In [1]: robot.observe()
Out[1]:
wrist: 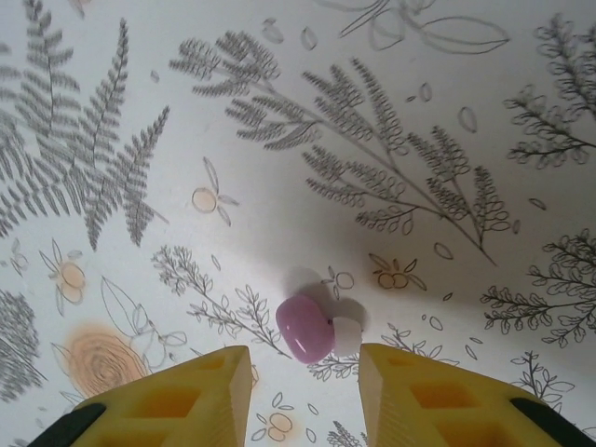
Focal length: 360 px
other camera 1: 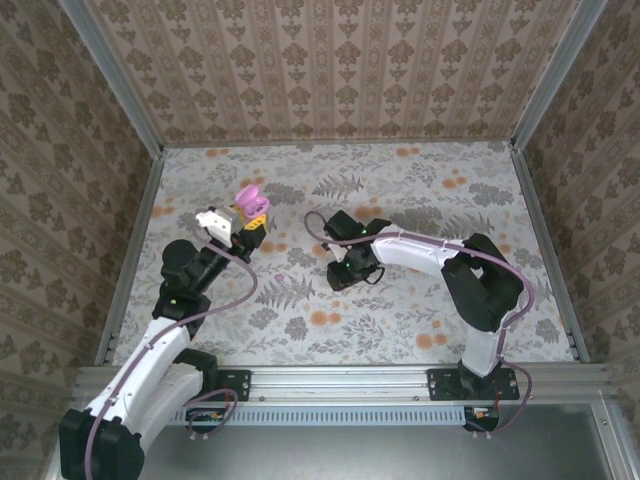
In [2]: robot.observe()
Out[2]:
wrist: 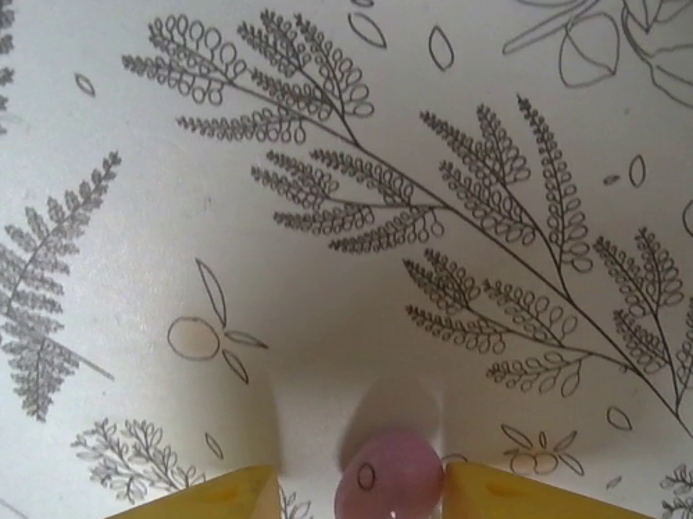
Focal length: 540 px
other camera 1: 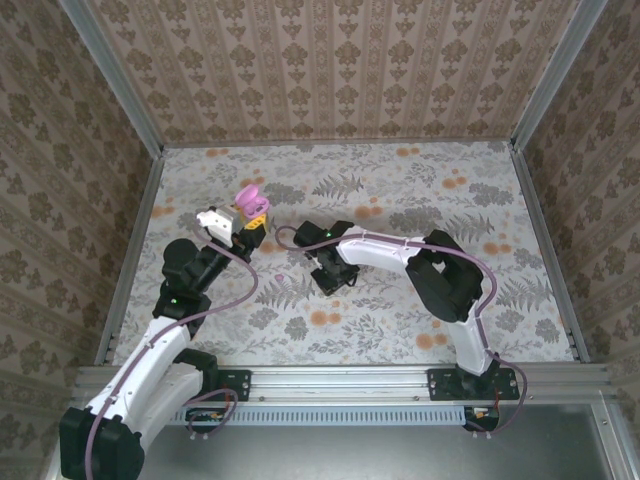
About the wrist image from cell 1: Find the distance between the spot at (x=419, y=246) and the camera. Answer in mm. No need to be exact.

107 millimetres

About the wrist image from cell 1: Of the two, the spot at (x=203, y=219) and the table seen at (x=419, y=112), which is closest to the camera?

The table seen at (x=419, y=112)

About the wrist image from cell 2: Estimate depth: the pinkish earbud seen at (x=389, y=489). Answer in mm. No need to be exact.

89 millimetres

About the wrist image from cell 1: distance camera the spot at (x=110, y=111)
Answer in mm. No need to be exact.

118 millimetres

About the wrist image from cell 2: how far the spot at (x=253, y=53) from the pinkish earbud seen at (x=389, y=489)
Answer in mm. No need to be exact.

71 millimetres

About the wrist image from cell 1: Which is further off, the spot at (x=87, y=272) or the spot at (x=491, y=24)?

The spot at (x=87, y=272)

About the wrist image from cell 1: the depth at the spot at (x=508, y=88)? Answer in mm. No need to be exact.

91 millimetres

